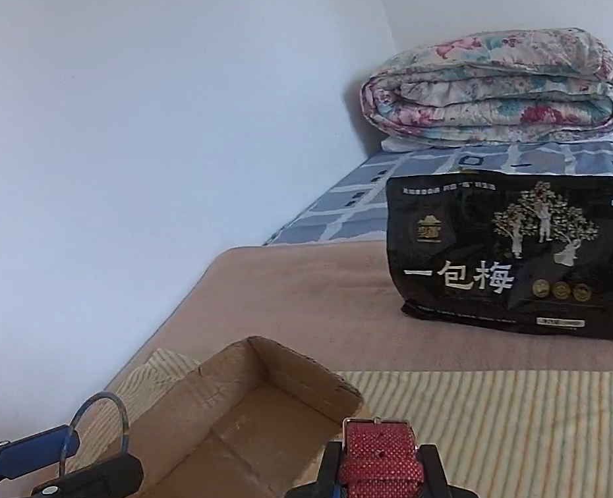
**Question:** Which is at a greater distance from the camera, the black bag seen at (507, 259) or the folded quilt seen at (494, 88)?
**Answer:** the folded quilt

